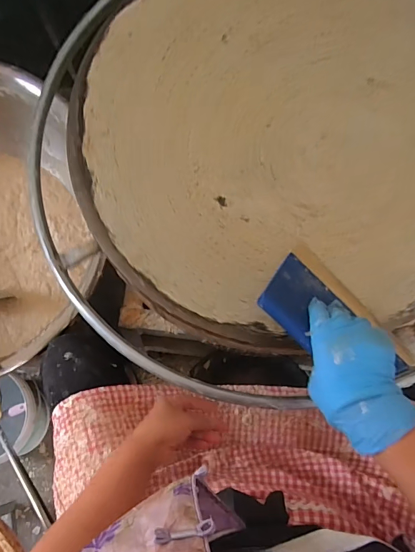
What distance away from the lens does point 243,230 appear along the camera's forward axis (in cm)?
55.1

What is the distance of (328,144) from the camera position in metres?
0.605

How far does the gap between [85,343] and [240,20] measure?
1.610 feet

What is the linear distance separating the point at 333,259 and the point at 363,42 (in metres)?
0.303

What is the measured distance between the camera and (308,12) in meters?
0.679

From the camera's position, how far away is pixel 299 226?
0.559m

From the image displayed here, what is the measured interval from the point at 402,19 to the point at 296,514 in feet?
2.151

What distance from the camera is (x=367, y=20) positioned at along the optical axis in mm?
675

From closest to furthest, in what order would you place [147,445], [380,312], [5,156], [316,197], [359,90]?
[147,445] → [380,312] → [316,197] → [359,90] → [5,156]

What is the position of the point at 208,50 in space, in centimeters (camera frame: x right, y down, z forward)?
(-0.5, -28.0, 65.2)

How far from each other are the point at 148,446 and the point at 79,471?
13.8 centimetres

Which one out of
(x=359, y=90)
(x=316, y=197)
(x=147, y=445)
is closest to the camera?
(x=147, y=445)

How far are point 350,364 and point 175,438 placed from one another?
213 mm

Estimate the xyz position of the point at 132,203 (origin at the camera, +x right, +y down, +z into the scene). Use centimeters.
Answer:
(-9.9, -7.9, 55.5)

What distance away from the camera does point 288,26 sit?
670 millimetres

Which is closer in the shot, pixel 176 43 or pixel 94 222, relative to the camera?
pixel 94 222

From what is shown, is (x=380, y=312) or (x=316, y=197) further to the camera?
(x=316, y=197)

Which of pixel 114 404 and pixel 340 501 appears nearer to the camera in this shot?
pixel 340 501

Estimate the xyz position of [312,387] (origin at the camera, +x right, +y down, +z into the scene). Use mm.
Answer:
(106, 119, 405)

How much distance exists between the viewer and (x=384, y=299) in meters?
0.524

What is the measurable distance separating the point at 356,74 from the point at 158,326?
0.448 metres

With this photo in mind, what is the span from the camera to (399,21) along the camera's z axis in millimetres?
678

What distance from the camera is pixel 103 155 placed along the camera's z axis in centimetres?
58.1
